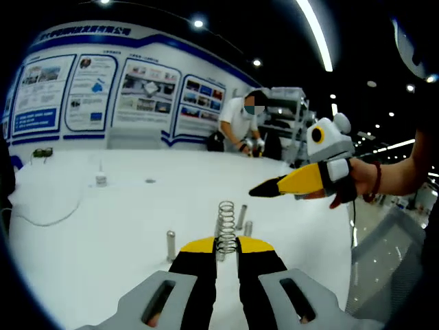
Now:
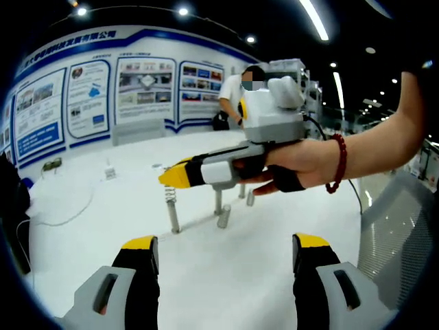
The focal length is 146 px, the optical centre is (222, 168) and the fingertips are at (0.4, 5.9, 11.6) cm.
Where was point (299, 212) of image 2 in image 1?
[292, 245]
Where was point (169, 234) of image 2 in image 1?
[164, 263]
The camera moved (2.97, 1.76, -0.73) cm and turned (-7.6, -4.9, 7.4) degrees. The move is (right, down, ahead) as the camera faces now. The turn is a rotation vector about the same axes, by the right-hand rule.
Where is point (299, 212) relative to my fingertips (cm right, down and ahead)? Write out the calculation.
Same point in image 1: (292, 245)
Lens distortion: too large to triangulate
Depth by eye ~ 26.4 cm
Right of the camera ~ 16.0 cm
Down from the camera ~ 9.2 cm
Offset = (right, down, depth) - fingertips = (16.0, 9.2, 26.4) - (0.4, 5.9, 11.6) = (15.6, 3.3, 14.8) cm
Between the fingers? no
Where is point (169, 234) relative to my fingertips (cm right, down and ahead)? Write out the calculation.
Same point in image 1: (164, 263)
Lens distortion: too large to triangulate
Depth by eye ~ 20.7 cm
Right of the camera ~ -8.5 cm
Down from the camera ~ 10.6 cm
Offset = (right, down, depth) - fingertips = (-8.5, 10.6, 20.7) - (0.4, 5.9, 11.6) = (-8.9, 4.7, 9.1) cm
Between the fingers? no
